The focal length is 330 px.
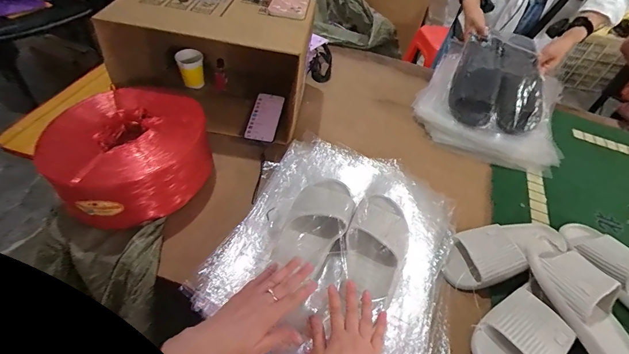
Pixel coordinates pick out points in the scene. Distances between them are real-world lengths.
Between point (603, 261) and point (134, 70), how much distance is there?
1.054 metres

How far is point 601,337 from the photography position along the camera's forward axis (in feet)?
1.676

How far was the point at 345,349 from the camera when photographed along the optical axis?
470 millimetres

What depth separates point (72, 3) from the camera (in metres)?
1.510

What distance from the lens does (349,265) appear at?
0.579 m

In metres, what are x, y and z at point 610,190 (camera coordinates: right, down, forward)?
(0.772, 0.035, 0.847)

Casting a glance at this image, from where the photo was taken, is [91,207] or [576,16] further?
[576,16]

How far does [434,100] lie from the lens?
3.063 ft

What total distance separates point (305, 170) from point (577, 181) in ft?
2.370

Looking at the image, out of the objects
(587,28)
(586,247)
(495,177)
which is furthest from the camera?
(587,28)

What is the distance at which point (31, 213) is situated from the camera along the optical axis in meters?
1.423

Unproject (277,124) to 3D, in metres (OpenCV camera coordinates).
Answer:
(-0.093, -0.131, 0.812)

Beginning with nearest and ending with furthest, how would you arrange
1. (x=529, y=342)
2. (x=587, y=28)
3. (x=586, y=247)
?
(x=529, y=342) → (x=586, y=247) → (x=587, y=28)

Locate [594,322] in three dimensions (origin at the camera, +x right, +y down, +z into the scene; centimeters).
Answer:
(45.5, 23.7, 52.9)

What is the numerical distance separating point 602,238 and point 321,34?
38.66 inches

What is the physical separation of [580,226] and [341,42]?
0.891 m

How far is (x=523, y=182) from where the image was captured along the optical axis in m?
0.804

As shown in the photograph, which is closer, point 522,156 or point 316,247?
point 316,247

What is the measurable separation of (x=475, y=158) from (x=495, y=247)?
30.9 centimetres

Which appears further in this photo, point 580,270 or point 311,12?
point 311,12

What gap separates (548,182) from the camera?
0.829 m

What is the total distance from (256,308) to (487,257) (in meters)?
0.435

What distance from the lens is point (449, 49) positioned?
113.2cm
